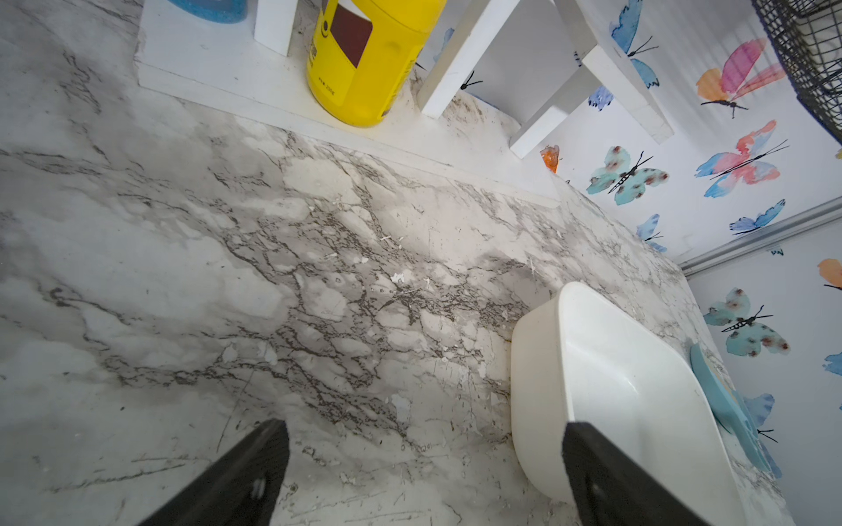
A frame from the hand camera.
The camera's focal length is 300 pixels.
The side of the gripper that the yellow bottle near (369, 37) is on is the left.
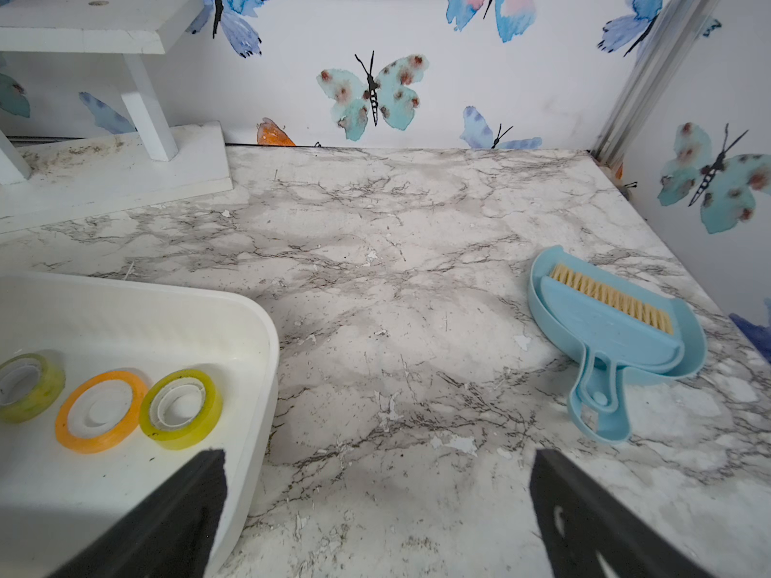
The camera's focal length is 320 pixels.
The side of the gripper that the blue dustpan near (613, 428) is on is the right.
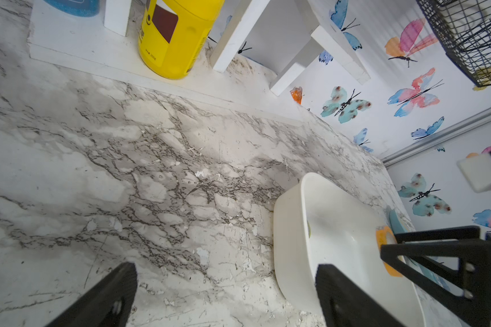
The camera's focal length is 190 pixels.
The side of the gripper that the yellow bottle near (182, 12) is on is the left.
